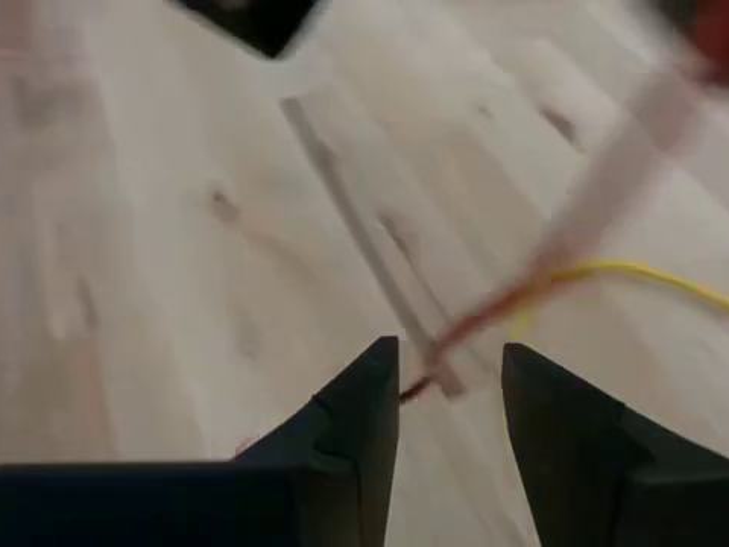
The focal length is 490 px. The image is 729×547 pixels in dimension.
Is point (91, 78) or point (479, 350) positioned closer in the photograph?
point (479, 350)

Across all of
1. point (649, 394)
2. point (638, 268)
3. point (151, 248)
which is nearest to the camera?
point (649, 394)

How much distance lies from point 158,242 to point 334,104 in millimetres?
124

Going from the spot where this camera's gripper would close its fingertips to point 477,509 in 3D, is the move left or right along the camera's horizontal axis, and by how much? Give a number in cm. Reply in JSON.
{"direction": "right", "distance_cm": 2.0}

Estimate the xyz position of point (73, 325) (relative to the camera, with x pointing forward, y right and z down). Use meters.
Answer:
(0.222, -0.124, 0.023)

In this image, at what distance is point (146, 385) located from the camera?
0.206m

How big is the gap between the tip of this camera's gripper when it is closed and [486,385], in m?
0.096

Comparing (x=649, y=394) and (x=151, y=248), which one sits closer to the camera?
(x=649, y=394)

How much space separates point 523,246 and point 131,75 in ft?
0.828

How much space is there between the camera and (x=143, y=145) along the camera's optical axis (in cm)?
27.7

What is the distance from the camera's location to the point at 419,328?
21.1 centimetres

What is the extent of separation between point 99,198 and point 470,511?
22.7cm

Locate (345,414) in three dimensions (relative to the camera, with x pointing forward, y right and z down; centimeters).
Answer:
(7.0, -0.3, 2.0)

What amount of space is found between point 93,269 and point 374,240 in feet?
0.425

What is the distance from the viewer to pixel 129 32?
1.083 ft

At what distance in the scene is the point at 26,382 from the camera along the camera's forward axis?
21.0 centimetres

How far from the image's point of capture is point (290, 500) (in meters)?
0.035

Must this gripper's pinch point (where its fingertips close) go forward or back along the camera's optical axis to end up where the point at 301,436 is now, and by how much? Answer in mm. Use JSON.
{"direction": "back", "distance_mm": 43}

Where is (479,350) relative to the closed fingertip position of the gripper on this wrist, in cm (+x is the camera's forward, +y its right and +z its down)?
(9.6, 2.8, 1.3)

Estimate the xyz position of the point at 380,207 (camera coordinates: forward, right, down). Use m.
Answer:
(0.246, 0.009, -0.033)

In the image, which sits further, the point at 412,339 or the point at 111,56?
the point at 111,56

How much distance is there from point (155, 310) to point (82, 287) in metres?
0.037

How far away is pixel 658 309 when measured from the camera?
208 millimetres

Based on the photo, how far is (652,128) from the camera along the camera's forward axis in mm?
265

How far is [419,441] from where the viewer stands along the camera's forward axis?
186 millimetres

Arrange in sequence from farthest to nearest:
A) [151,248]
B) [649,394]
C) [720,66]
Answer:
1. [720,66]
2. [151,248]
3. [649,394]
